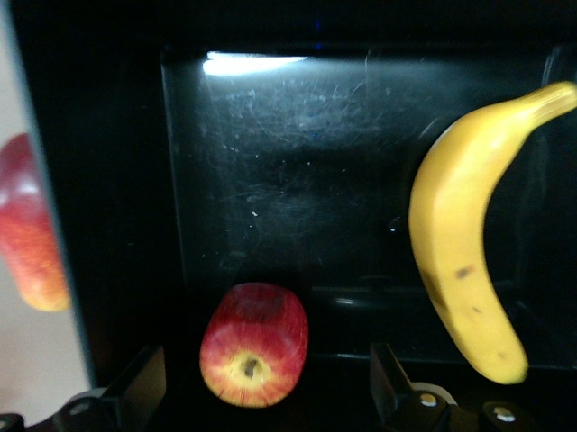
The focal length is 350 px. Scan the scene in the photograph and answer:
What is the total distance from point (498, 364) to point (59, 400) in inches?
14.08

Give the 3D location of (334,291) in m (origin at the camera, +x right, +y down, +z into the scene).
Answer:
(0.031, 0.051, 0.251)

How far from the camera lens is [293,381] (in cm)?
20.6

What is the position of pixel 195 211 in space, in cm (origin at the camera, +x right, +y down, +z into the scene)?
(-6.6, -0.6, 23.9)

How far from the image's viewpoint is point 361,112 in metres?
0.210

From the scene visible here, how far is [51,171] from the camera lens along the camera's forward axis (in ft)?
0.449

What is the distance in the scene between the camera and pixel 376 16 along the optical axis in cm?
16.5

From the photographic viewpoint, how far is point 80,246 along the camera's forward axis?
0.504ft

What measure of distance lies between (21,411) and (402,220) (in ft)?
1.235

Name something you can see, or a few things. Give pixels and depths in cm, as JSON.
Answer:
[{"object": "apple", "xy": [254, 344], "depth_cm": 19.5}]

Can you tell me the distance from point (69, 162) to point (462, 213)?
191mm

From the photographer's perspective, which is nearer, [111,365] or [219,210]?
[111,365]

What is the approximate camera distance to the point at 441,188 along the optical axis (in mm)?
186

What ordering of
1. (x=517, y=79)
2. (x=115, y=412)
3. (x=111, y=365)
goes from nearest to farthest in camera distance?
(x=115, y=412) → (x=111, y=365) → (x=517, y=79)

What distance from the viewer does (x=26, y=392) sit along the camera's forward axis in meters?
0.311

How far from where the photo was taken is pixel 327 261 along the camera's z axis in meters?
0.244

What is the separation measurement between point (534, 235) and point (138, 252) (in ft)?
0.809

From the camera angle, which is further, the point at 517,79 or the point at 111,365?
the point at 517,79
